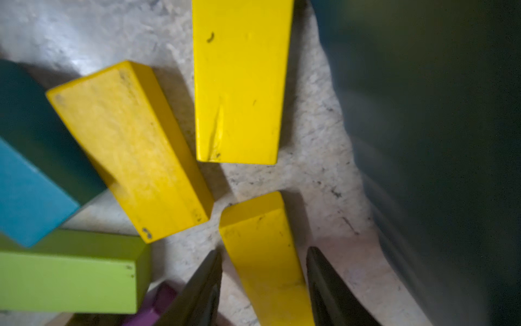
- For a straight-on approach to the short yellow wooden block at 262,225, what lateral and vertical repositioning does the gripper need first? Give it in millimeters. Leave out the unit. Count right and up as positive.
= [0, 31]
